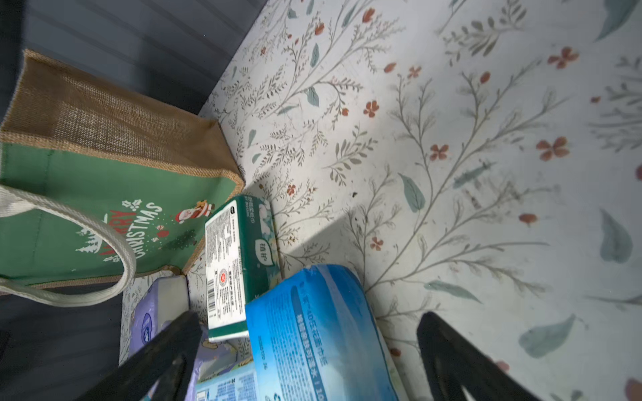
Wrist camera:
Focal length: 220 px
What is the distance between the camera and the green-and-white pack @ (236, 257)? Reply in plain English. The range from the camera to the green-and-white pack @ (236, 257) is 9.5 inches.
Which is nearer to the camera, would you say: the spot at (381, 317) or the spot at (293, 191)? Reply in plain English. Of the spot at (381, 317) and the spot at (293, 191), the one in front from the camera's view is the spot at (381, 317).
Give me the range from the camera to the spot at (264, 182). Reply in plain English. Measured from the camera, the spot at (264, 182) is 12.8 inches away.
